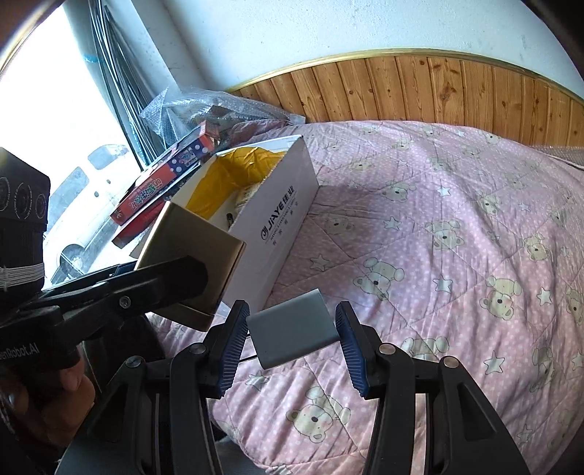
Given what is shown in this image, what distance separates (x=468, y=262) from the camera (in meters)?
0.233

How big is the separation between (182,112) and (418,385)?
1.115 metres

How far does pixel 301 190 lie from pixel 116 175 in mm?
5073

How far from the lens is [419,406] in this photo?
0.156 metres

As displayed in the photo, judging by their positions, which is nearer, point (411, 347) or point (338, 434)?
point (338, 434)

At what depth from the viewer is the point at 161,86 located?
72.8 centimetres

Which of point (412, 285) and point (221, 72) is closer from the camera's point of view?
point (412, 285)

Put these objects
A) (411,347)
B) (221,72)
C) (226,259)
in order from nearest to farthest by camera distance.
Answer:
(226,259) < (411,347) < (221,72)

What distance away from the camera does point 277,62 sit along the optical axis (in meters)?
0.583

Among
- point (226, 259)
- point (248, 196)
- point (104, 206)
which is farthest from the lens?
point (104, 206)

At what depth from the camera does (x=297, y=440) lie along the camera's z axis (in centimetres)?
17.3

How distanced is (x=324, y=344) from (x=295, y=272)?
0.226 meters

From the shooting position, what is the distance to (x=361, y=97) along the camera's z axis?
0.552 m

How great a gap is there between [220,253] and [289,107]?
81.2cm

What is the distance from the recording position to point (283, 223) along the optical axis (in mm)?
330

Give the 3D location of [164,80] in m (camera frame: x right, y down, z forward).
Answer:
(-0.583, -0.765, 0.690)

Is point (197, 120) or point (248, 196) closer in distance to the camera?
point (248, 196)

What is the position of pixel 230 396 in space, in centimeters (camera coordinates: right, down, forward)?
(-7.7, 18.6, 23.0)

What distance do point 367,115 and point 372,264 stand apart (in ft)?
1.803

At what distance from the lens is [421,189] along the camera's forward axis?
0.343 m

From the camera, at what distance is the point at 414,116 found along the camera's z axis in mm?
500

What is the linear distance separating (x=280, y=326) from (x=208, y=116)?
0.946m

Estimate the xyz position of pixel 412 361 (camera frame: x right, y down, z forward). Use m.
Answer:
(0.044, 0.042, 0.066)
